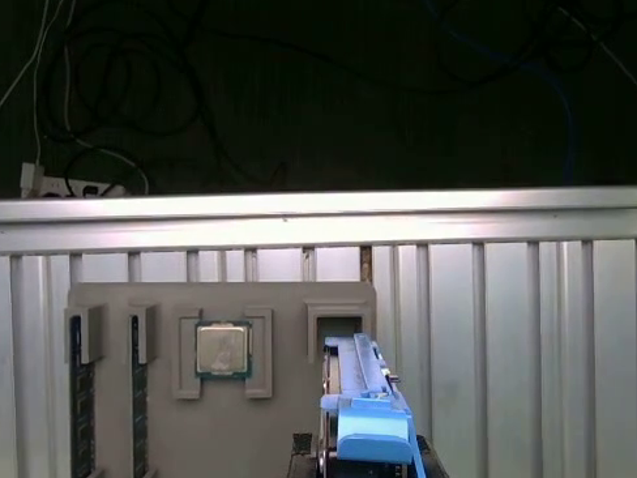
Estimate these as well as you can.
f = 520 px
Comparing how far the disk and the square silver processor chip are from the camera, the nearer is the disk.
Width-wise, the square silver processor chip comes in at 3.6 cm.
